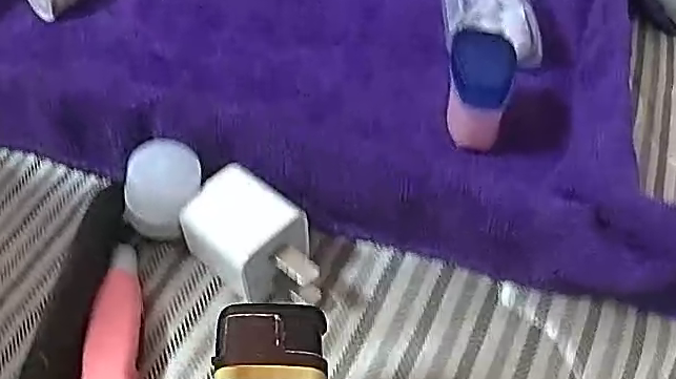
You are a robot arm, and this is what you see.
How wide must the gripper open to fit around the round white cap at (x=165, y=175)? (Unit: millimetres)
22 millimeters

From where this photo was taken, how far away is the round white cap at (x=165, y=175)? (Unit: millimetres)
187 millimeters

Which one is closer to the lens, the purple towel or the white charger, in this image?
the white charger

